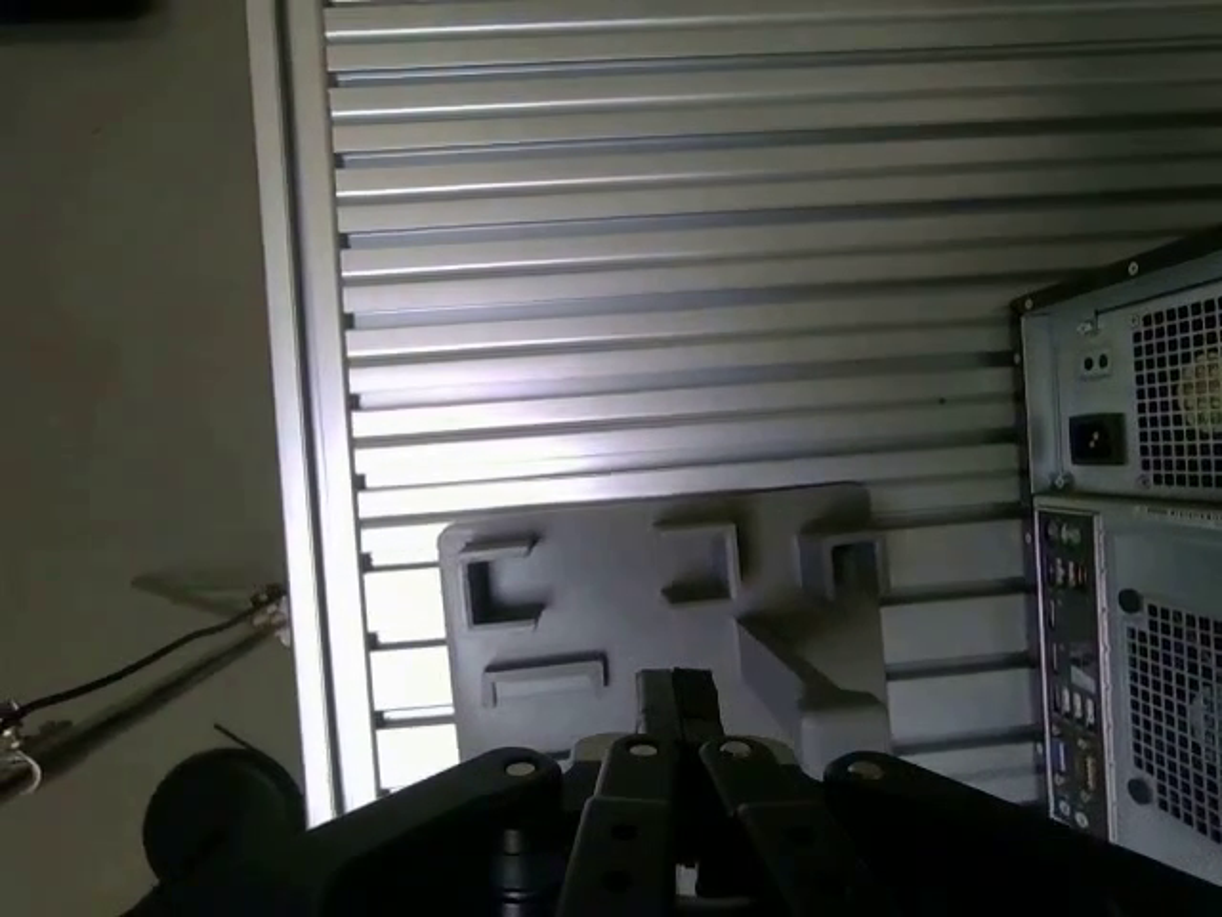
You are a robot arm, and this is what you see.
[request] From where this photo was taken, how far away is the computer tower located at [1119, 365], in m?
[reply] 0.334
